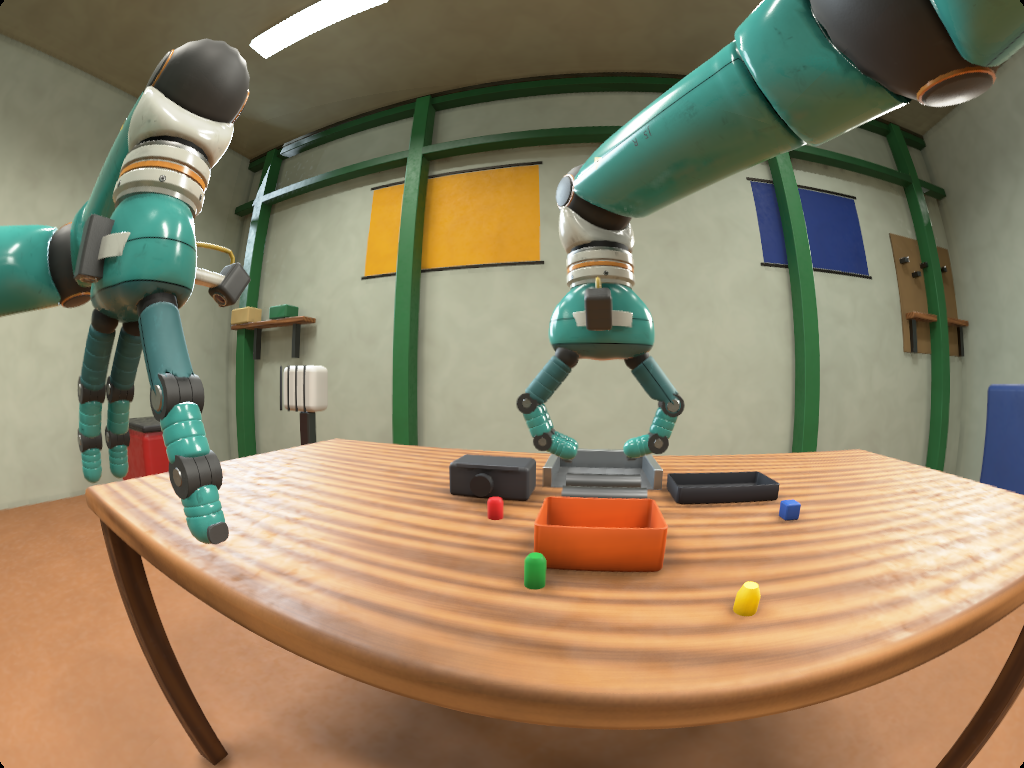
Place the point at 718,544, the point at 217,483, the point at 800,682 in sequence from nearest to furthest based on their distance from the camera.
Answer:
the point at 217,483, the point at 800,682, the point at 718,544

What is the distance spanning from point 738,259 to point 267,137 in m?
5.307

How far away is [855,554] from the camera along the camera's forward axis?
33.2 centimetres

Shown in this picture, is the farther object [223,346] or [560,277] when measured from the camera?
[223,346]

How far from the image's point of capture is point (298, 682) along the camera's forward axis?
0.924 meters

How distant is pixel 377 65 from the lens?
8.458ft

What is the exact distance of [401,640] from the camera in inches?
10.83

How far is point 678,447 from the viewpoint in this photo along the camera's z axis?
2821 millimetres

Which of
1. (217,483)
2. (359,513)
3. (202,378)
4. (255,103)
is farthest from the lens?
(202,378)

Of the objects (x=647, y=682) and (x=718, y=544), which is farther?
(x=718, y=544)

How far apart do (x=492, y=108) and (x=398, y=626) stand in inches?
161.74

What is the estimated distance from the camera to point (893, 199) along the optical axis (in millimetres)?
2231

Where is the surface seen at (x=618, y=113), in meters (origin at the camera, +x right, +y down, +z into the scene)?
(0.997, -2.534, 2.878)

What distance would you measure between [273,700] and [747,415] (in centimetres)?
340.3

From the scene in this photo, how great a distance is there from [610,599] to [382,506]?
1.467 ft

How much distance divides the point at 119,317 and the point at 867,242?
14.585 feet

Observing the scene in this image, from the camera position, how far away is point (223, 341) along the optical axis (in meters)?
3.775

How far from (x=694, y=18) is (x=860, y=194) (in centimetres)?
231.4

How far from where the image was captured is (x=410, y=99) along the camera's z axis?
3.171m

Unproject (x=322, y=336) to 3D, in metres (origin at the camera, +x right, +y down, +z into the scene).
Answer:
(-1.905, -0.477, 3.517)

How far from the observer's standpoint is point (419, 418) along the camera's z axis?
328.2 centimetres

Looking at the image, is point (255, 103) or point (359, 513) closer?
point (359, 513)

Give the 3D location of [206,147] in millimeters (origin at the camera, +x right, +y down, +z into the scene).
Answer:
(-169, -131, 135)
